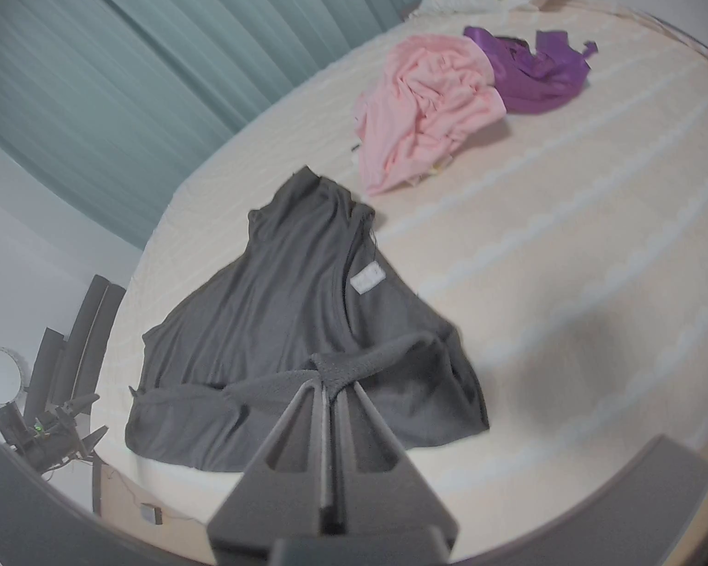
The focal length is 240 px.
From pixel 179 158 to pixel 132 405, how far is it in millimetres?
1684

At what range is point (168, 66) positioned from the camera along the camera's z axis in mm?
780

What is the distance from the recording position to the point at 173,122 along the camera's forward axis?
3.523 ft

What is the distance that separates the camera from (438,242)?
229 millimetres

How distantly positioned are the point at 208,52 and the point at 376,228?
1561mm

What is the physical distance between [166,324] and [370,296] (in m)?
0.454

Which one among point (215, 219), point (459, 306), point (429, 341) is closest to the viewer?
point (429, 341)

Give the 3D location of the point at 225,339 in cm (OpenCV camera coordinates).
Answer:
(-17.5, 8.2, 29.9)

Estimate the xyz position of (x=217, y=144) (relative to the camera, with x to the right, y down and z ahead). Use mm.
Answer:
(-920, -938, 1299)

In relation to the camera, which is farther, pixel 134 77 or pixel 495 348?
pixel 134 77

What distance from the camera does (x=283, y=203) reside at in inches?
13.84

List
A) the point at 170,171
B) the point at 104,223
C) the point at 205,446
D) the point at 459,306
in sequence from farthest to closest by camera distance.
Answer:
1. the point at 104,223
2. the point at 170,171
3. the point at 205,446
4. the point at 459,306

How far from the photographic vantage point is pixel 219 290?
0.363 meters

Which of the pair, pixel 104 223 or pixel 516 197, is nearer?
pixel 516 197

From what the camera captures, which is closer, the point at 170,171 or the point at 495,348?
the point at 495,348

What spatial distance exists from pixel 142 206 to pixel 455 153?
7.831ft

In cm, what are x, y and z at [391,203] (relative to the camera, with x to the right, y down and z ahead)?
(4.6, -9.5, 27.7)

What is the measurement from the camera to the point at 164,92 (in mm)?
897

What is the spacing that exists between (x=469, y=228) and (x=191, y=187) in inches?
48.66

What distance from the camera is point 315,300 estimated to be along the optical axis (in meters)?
0.260

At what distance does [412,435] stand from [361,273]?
0.496 ft

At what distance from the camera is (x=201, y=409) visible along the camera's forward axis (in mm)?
259

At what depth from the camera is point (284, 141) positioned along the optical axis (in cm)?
56.4
